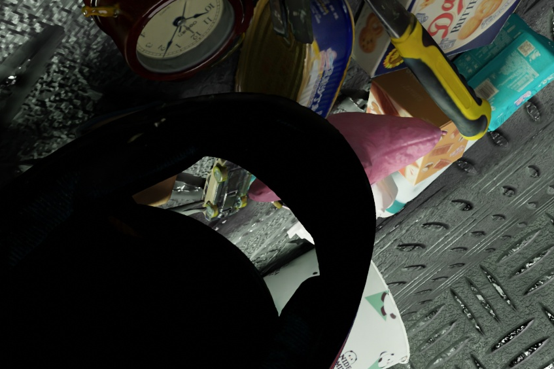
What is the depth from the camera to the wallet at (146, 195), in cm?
48.5
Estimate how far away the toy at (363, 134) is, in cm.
55.2
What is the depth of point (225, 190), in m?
0.578
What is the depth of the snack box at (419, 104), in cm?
66.3
